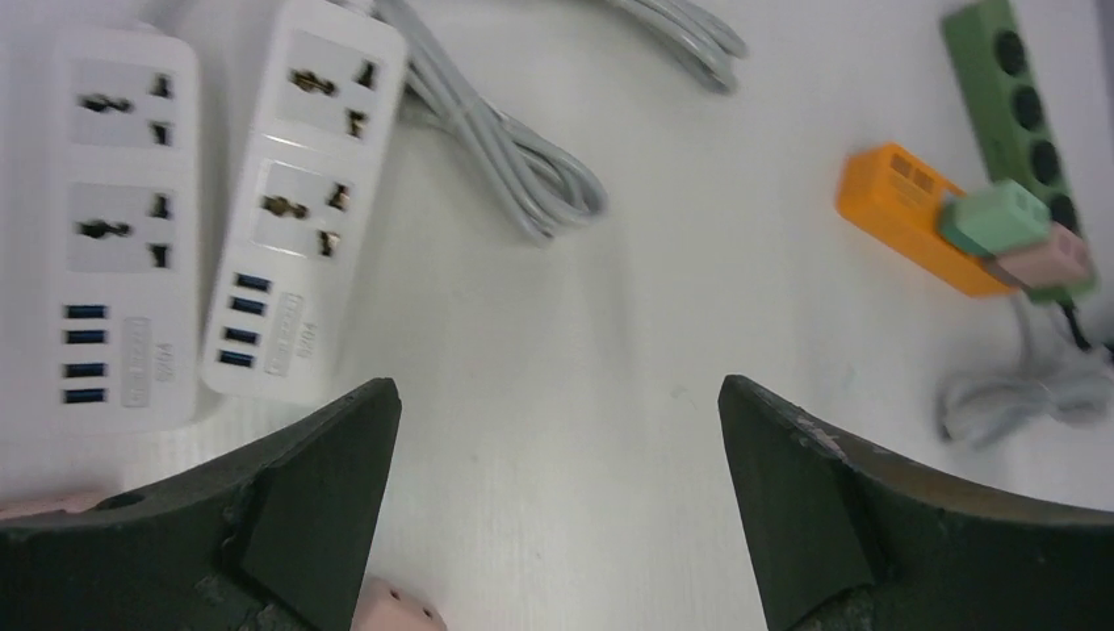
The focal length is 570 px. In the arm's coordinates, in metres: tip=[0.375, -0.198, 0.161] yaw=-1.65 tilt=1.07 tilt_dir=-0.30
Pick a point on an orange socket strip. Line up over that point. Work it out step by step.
Orange socket strip: at (895, 191)
Where the gripper would land: (451, 395)
Error right in the picture ~ 0.283 m
Error up in the picture ~ 0.131 m
Picture right, in the arm's axes = (cos(yaw), sin(yaw)) = (cos(-1.65), sin(-1.65)) = (-0.079, -0.997)
Picture up, in the arm's axes = (-sin(yaw), cos(yaw)) = (0.997, -0.079)
Move = error right * picture right + error up * picture up = 0.283 * (-0.079, -0.997) + 0.131 * (0.997, -0.079) = (0.108, -0.292) m
Goal = tip + move = (0.375, -0.198) + (0.108, -0.292) = (0.483, -0.490) m
Distance to move = sqrt(0.108**2 + (-0.292)**2) = 0.311 m
Lined up before moving (within 0.02 m)? 0.311 >= 0.02, so no
